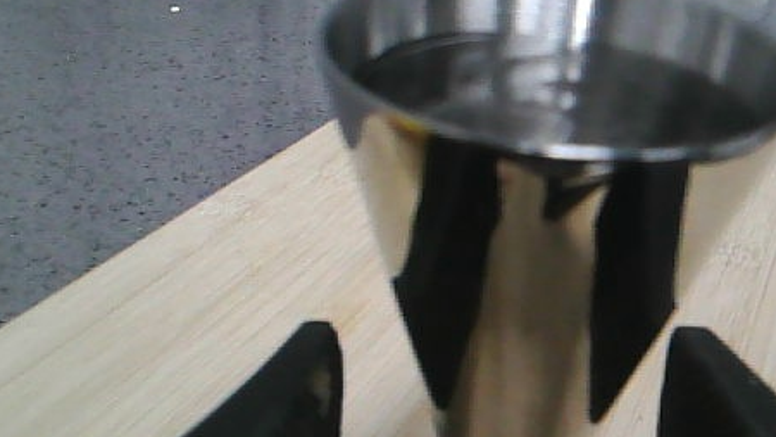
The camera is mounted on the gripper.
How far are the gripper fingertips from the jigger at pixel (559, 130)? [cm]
3.9
